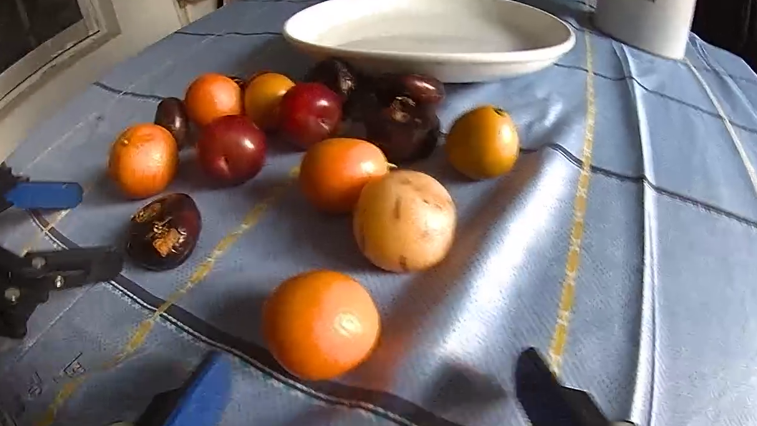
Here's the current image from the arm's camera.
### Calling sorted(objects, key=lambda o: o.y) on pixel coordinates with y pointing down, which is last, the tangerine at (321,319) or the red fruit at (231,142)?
the tangerine

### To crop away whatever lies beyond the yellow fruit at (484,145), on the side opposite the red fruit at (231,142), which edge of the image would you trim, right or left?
right

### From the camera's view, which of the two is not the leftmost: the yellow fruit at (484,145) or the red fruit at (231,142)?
the yellow fruit

